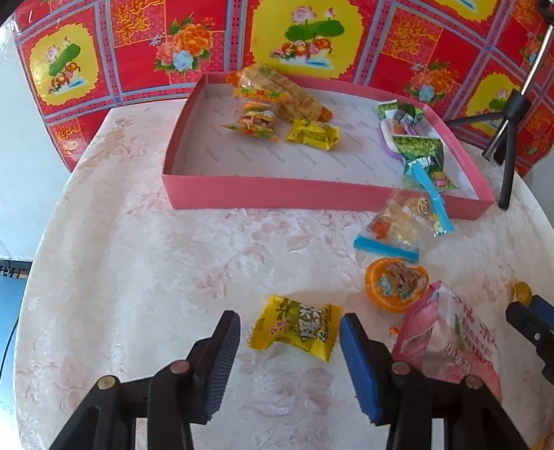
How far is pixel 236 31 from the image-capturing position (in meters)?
0.213

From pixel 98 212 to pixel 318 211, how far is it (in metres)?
0.172

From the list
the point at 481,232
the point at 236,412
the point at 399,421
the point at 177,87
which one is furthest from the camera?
the point at 177,87

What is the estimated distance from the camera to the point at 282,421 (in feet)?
0.351

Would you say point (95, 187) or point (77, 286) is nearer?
point (77, 286)

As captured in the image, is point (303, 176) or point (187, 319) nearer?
point (187, 319)

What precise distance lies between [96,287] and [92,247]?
3.2 centimetres

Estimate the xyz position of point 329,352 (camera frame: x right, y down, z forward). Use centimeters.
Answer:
(2.6, 6.4, 11.6)

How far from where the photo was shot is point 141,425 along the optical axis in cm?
9.4

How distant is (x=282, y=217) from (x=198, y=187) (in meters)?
0.061

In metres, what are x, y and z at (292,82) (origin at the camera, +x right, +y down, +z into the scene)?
(0.015, -0.151, 0.241)

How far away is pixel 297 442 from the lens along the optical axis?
10.0 centimetres

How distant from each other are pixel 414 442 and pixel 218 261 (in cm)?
14.0

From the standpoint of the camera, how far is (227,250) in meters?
0.162

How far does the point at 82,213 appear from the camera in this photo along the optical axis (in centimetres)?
16.6

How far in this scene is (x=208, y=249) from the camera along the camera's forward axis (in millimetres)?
160

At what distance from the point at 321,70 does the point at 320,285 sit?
24.1 cm

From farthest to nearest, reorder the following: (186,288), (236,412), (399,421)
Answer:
(186,288) → (236,412) → (399,421)

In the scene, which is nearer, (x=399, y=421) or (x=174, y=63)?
(x=399, y=421)

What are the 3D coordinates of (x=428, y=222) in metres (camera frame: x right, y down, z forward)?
(0.097, -0.003, 0.145)

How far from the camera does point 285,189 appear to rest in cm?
16.5

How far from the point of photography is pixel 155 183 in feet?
0.616

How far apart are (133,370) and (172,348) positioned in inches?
1.17
